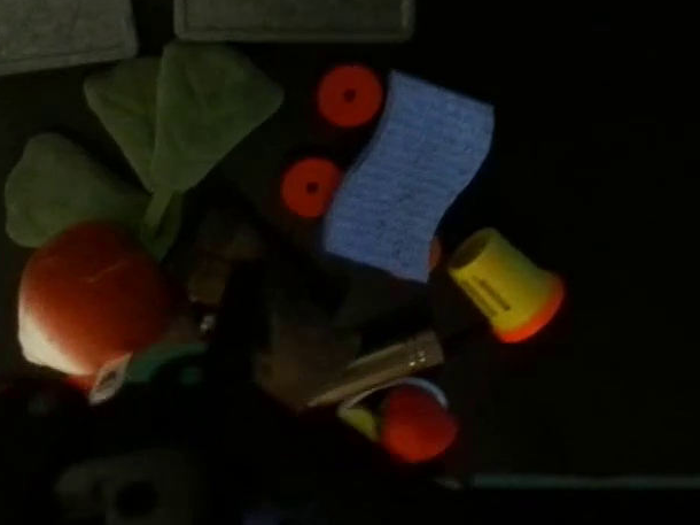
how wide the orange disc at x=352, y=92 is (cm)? approximately 3.5 cm
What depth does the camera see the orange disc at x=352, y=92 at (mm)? approximately 456 mm
